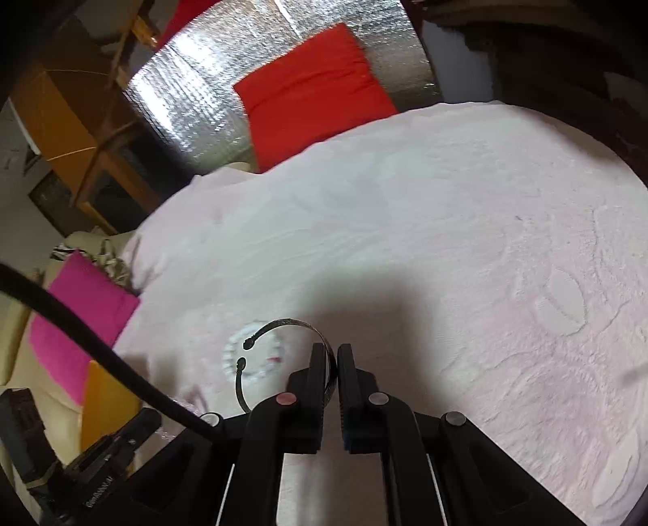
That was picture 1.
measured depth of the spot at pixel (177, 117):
65.4 centimetres.
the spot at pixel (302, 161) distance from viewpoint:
42.3 centimetres.
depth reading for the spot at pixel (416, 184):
24.2 centimetres.
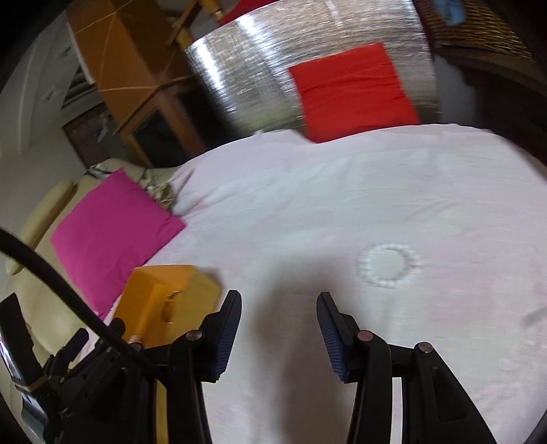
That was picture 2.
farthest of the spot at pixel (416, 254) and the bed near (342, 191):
The bed near (342, 191).
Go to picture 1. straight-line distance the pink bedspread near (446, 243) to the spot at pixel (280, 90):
65.5 centimetres.
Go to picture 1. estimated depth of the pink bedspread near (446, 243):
18.5 centimetres.
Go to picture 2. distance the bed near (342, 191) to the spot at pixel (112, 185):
66.2 centimetres.
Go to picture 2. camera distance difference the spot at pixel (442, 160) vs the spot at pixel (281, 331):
6.9 centimetres.
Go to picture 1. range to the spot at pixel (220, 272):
32.1 centimetres.
